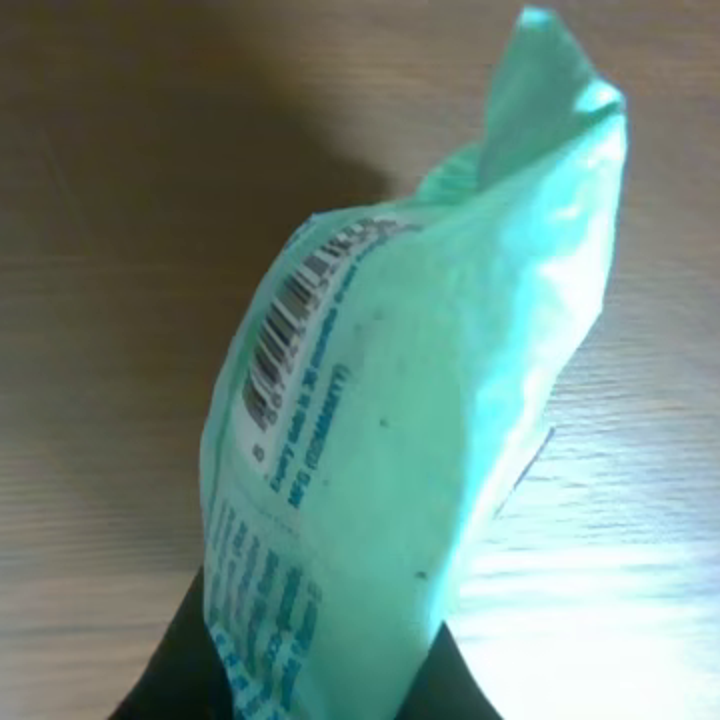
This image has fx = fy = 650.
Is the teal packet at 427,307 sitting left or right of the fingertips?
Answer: right
